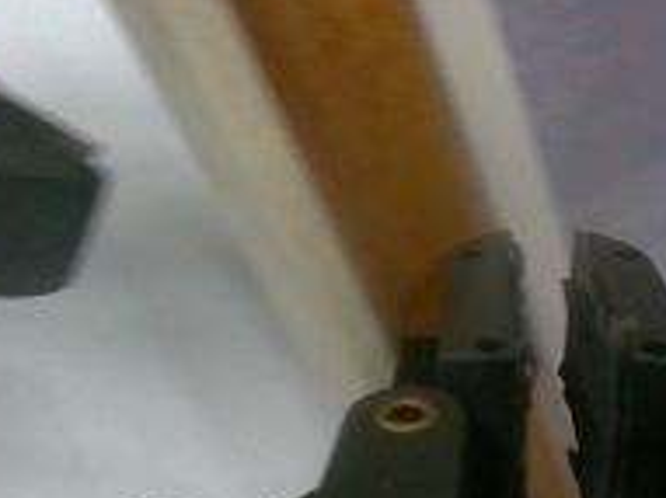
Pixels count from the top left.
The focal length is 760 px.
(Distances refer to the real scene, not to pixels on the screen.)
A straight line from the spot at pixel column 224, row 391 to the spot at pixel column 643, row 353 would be 15.1cm long.
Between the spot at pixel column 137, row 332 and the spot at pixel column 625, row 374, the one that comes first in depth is the spot at pixel column 625, row 374.
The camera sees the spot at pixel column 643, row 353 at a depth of 7.4cm.
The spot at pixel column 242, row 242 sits 24.4cm from the camera.
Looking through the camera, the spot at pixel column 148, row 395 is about 21.4cm away.
